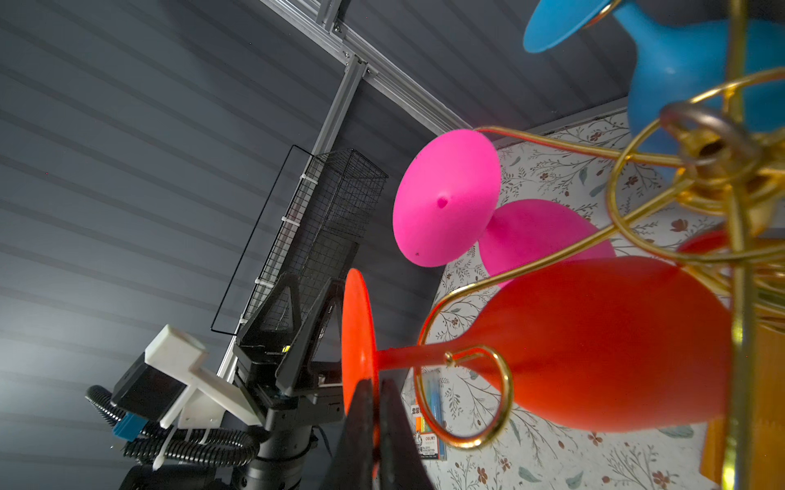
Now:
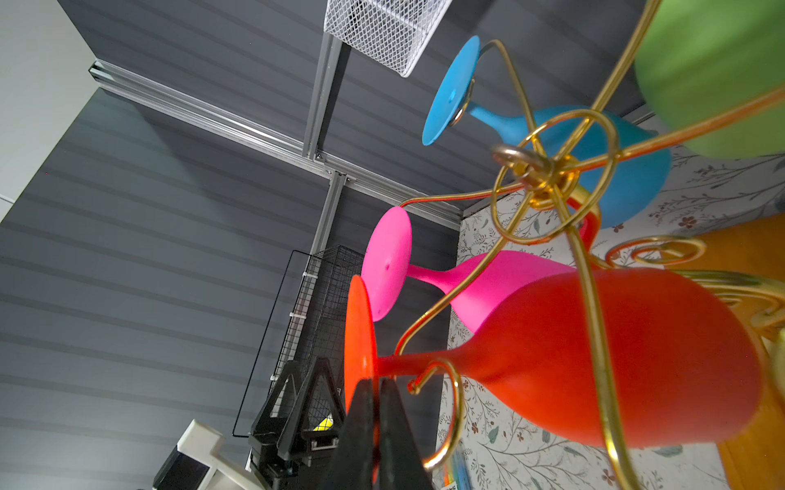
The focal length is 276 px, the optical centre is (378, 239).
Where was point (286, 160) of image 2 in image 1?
[296, 25]
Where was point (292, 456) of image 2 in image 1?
[295, 393]
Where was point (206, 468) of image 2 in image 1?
[183, 386]
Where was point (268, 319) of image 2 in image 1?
[257, 219]
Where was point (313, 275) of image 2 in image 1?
[313, 179]
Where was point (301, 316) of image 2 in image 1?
[294, 223]
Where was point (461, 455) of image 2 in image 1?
[437, 382]
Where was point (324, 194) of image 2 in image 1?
[336, 83]
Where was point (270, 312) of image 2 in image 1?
[260, 212]
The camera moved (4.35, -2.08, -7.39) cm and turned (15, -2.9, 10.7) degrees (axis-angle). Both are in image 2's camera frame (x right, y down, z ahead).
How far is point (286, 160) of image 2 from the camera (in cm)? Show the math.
In image 1: (296, 25)
Lens distortion: small, but non-square pixels can throw off triangulation
Depth by eye ≈ 71.8 cm
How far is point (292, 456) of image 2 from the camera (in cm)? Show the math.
In image 1: (295, 393)
Lens distortion: small, but non-square pixels can throw off triangulation
Depth by eye ≈ 22.3 cm
